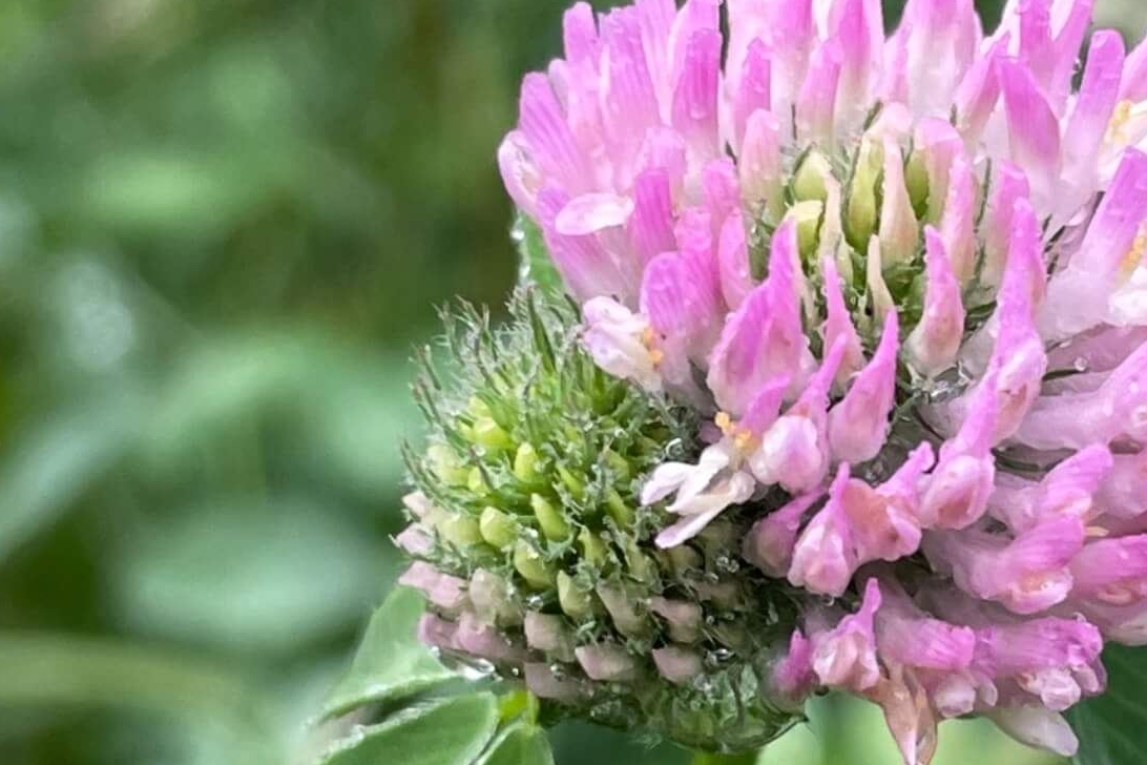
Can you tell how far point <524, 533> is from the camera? ~10.0 centimeters.
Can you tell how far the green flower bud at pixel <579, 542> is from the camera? ~10.0 centimeters.
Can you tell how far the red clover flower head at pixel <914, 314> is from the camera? ~10.3 centimeters.
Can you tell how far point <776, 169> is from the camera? ~10.3 centimeters.
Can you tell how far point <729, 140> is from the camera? ~10.3 centimeters.
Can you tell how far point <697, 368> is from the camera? ~10.0 centimeters.
